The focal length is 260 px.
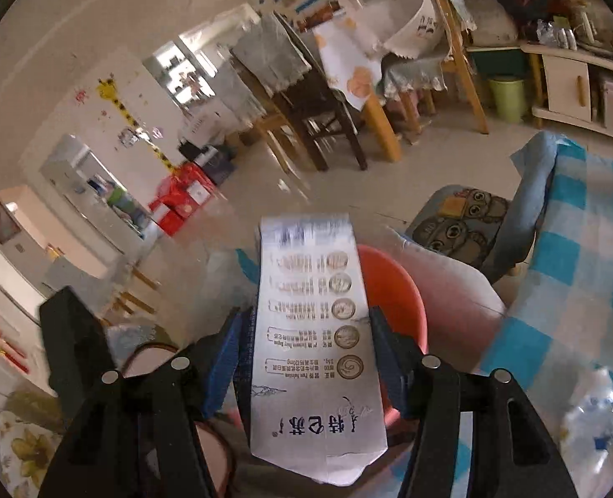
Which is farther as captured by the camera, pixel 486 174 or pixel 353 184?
pixel 353 184

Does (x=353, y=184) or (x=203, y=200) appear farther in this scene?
(x=203, y=200)

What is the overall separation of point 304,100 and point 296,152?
2.799 feet

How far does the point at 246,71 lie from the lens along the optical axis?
42.03 inches

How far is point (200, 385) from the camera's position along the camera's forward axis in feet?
0.221

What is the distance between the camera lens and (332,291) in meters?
0.116

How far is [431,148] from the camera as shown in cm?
112.7

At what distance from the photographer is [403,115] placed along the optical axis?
1349mm

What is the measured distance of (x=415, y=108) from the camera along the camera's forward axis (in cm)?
127.5

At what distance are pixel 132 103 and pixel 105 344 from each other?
3.273 metres

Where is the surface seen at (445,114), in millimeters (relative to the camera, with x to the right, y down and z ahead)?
(850, -825, 1247)

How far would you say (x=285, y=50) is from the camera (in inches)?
31.98

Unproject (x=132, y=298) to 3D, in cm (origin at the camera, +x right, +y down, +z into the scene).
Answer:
(-130.2, 37.4, 157.8)

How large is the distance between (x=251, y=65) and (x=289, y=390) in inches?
53.29

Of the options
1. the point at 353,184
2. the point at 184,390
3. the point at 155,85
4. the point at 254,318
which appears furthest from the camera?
the point at 155,85

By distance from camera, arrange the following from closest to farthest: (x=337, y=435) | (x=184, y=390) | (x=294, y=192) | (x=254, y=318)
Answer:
(x=184, y=390), (x=337, y=435), (x=254, y=318), (x=294, y=192)

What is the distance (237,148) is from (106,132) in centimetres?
178.4

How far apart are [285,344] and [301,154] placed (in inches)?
78.50

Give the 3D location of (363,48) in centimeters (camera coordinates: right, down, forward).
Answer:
(23.0, -82.5, 79.5)

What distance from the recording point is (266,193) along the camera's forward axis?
1.872m

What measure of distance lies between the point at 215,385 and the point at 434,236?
533mm

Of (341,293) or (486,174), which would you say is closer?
(341,293)

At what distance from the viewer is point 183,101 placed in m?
2.981
